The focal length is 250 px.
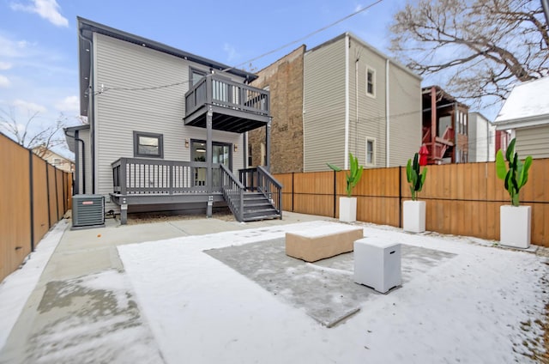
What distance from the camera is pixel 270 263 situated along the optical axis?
3943 millimetres

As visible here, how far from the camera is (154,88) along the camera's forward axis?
9.32 metres

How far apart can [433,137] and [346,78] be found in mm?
7671

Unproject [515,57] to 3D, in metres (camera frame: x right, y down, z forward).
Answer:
(10.35, -5.33, 10.62)

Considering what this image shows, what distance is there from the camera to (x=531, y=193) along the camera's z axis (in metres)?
5.33

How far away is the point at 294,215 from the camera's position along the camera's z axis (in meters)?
10.2

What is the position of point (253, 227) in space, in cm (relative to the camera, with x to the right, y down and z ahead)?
(-60, 131, 704)

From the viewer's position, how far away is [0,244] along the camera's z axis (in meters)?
3.04

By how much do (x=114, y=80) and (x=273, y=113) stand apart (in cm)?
843

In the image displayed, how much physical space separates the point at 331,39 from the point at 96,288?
1283 cm

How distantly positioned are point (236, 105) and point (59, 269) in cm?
681

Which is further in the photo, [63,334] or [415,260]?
[415,260]

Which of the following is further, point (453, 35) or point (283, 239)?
point (453, 35)

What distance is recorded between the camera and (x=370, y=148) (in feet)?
40.9

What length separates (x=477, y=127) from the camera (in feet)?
69.3

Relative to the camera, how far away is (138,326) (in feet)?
7.04

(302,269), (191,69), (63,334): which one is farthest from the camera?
(191,69)

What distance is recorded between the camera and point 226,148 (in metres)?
11.0

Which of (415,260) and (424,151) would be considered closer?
(415,260)

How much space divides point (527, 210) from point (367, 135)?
7.68 metres

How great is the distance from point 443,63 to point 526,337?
15.3 meters

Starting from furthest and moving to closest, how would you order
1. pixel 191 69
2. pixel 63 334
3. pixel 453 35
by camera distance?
pixel 453 35, pixel 191 69, pixel 63 334

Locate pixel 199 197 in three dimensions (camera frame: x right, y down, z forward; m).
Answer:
(-2.58, 0.52, 8.48)
